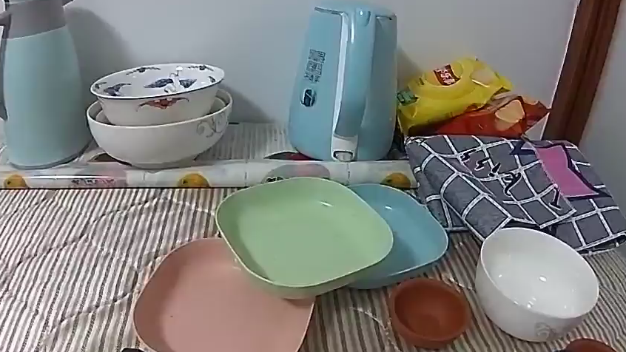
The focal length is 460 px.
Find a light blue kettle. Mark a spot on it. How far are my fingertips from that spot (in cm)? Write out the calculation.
Where the fingertips would meet: pixel (348, 341), depth ~ 13.1 cm
Light blue kettle: pixel (346, 78), depth ~ 47.7 cm
Forward = object depth - fingertip depth = 47.7 - 13.1 = 34.6 cm
Right of the fingertips ~ -0.3 cm
Down from the fingertips ~ -19.2 cm
Total distance = sqrt(forward**2 + right**2 + down**2) = sqrt(34.6**2 + (-0.3)**2 + (-19.2)**2) = 39.6 cm
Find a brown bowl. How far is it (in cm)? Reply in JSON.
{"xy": [428, 311], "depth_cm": 39.9}
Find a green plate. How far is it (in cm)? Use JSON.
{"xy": [305, 234], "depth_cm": 42.9}
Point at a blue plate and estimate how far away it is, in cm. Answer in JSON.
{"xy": [420, 238], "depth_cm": 47.8}
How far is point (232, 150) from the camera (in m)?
0.608
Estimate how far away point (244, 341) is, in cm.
35.5
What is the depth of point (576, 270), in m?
0.411
